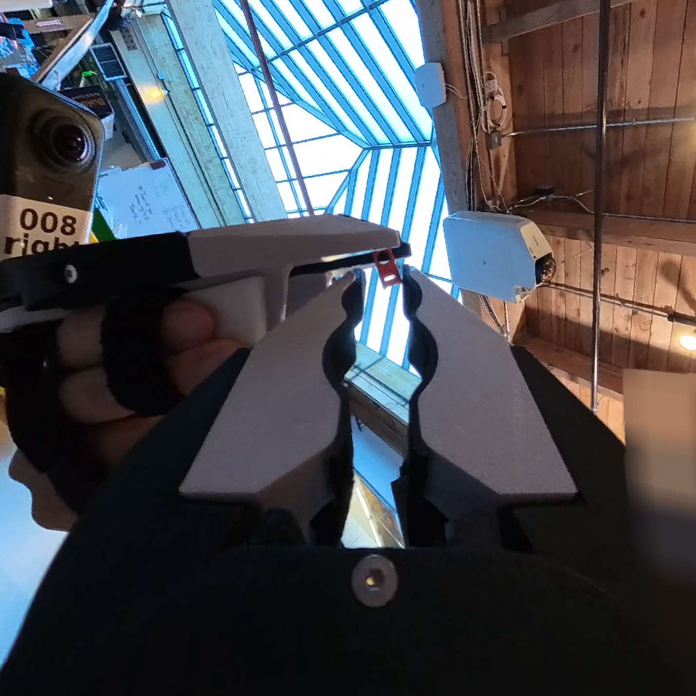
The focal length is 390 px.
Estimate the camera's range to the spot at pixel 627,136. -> 206.9 centimetres
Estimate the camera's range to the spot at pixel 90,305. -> 13.8 centimetres
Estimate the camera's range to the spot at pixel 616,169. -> 221.4 centimetres
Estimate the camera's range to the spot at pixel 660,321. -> 250.9 centimetres
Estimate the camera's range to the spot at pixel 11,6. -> 53.2 centimetres
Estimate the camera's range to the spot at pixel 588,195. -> 245.5 centimetres
